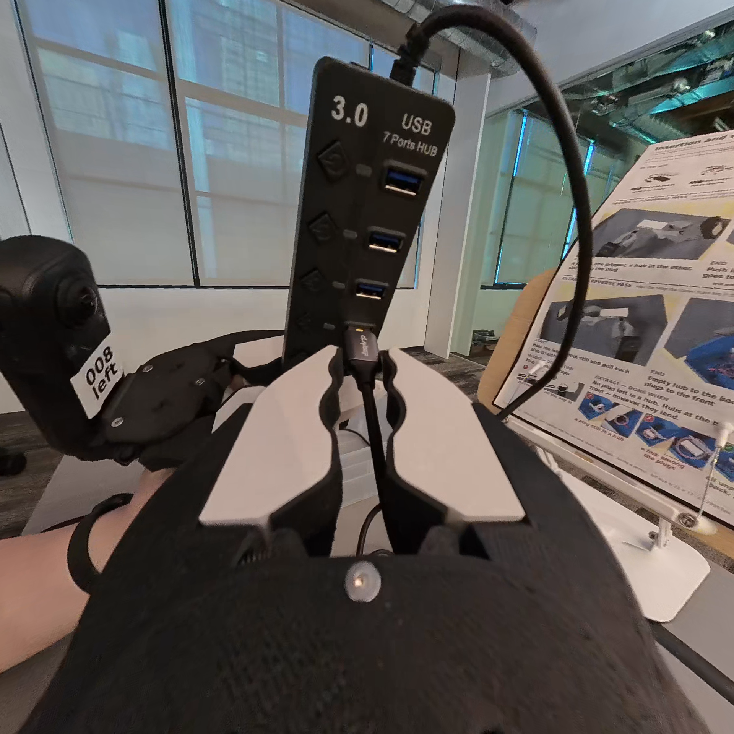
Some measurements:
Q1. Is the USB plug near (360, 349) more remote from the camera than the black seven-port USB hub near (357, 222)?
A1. yep

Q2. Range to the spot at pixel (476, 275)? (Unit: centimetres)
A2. Roughly 351.4 cm from the viewpoint.

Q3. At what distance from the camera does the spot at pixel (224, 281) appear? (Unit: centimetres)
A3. Depth: 263.7 cm.

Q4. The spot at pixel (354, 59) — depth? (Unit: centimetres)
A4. About 259.9 cm.

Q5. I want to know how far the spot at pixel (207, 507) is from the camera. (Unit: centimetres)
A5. Approximately 6.6 cm.

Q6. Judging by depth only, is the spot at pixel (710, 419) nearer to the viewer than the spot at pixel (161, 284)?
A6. yep

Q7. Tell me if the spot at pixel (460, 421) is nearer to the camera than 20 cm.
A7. yep

